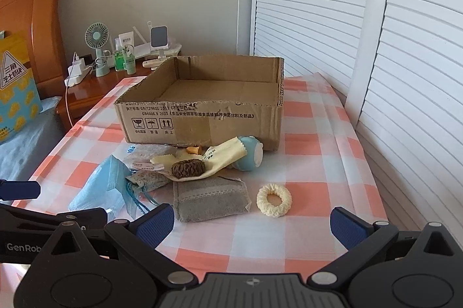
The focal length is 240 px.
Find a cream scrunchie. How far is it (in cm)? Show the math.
Pixel: (273, 210)
Edges: (257, 195), (290, 206)
Apparent size = √((290 − 257)² + (206 − 195)²) = 35 px
True size ≈ 4.1 cm
Depth = focal length × true size ÷ apparent size = 240 × 4.1 ÷ 35 = 28.1 cm
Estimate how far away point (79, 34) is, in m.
0.789
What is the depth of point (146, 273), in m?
0.055
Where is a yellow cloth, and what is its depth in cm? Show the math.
Pixel: (220, 156)
Edges: (160, 172), (246, 151)
Apparent size = √((246 − 160)² + (172 − 151)²) = 89 px
True size ≈ 11.0 cm
Depth = focal length × true size ÷ apparent size = 240 × 11.0 ÷ 89 = 29.7 cm
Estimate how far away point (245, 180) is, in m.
0.319
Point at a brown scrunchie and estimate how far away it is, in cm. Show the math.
Pixel: (191, 168)
Edges: (171, 170), (205, 166)
Apparent size = √((205 − 171)² + (170 − 166)²) = 34 px
True size ≈ 4.1 cm
Depth = focal length × true size ÷ apparent size = 240 × 4.1 ÷ 34 = 28.9 cm
